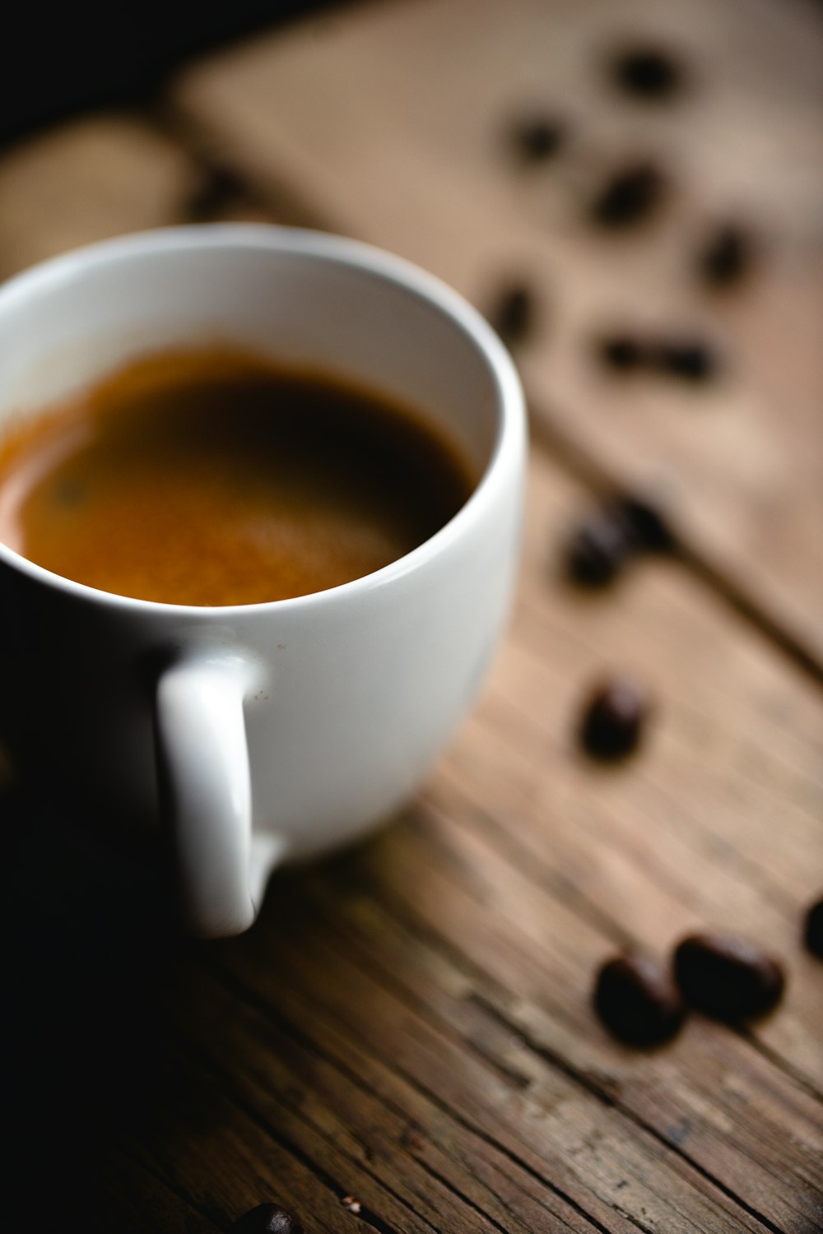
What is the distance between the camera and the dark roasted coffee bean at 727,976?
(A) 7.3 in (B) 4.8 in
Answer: A
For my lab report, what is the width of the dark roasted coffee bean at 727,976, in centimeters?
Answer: 0.9 cm
